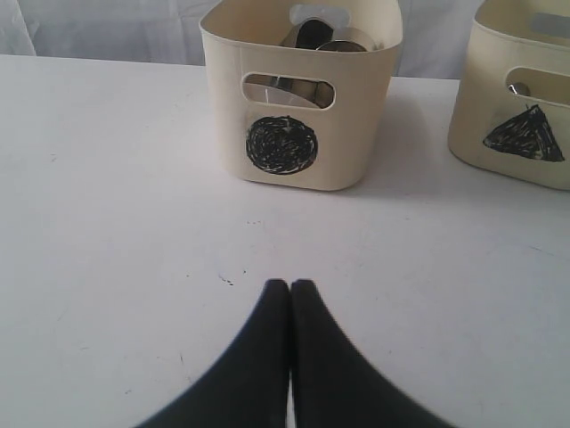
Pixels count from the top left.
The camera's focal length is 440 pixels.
From where the picture was taken, the spot at 341,348 is about 8 cm away.
The spot at 528,170 lies at a distance from the spot at 517,207 of about 4 cm.
The estimated distance from the spot at 297,268 to the spot at 267,129 is 13 cm.
From the viewpoint of this photo, the spot at 517,207 is 43 cm away.
The range from the camera to the spot at 229,20 is 45 cm.
Looking at the spot at 528,170 and the spot at 297,268, what sits nearer the lens is the spot at 297,268.
Along the camera's viewing axis, the spot at 304,299 is 10 cm out.
The camera's distance to the spot at 267,129 comes out to 40 cm.
